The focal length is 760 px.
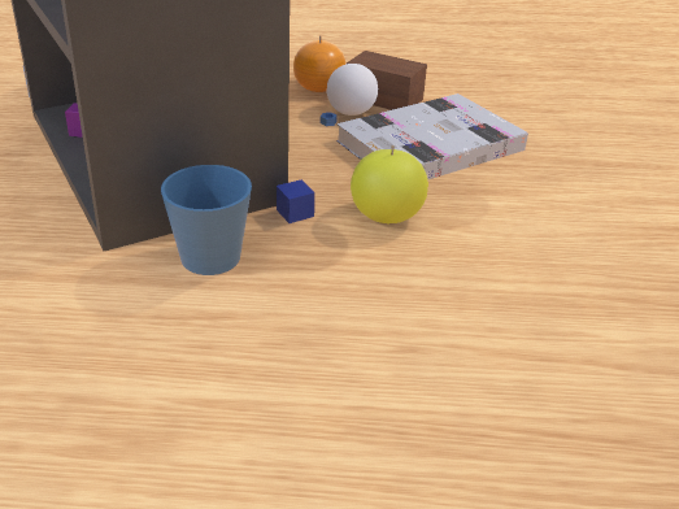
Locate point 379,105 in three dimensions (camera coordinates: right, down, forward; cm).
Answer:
(5.4, -20.0, 102.3)

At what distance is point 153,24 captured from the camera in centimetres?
63.5

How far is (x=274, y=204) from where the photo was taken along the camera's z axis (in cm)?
81.0

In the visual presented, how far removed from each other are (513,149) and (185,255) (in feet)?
1.44

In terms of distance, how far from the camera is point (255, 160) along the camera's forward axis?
0.77m

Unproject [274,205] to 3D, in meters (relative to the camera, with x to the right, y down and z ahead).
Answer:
(-0.070, -0.052, 0.811)

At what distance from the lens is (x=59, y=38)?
0.65 meters

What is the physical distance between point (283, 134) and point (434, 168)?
19.3cm

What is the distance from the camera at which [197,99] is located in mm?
695

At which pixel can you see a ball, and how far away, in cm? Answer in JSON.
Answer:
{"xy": [352, 88], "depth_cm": 95.3}

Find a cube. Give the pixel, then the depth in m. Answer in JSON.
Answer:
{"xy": [295, 201], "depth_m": 0.774}

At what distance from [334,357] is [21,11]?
58.0cm

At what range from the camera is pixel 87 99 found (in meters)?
0.64

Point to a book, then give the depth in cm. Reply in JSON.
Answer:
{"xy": [436, 134], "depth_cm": 91.2}

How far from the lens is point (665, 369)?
640 millimetres

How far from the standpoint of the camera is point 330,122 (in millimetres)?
969

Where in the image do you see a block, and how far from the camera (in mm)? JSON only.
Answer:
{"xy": [395, 79], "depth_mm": 991}
